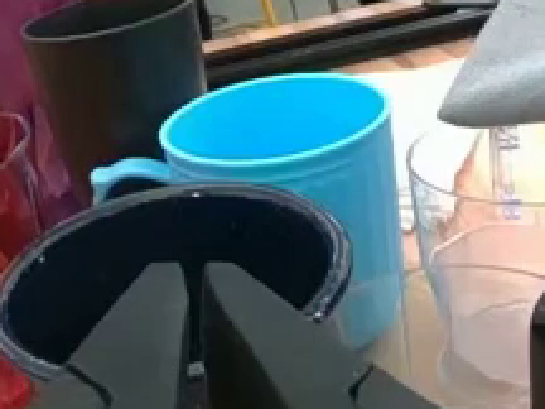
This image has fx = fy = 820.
Checking: how far is point x=288, y=395 from my camera right now?
a. 138 millimetres
b. 74 millimetres
b.

Can you tell how far point x=493, y=372 is from the camera?
a. 306 millimetres
b. 188 millimetres
a.

How far are point x=404, y=372 and point x=493, y=372 from each other?
a. 16 millimetres
b. 30 millimetres
b.

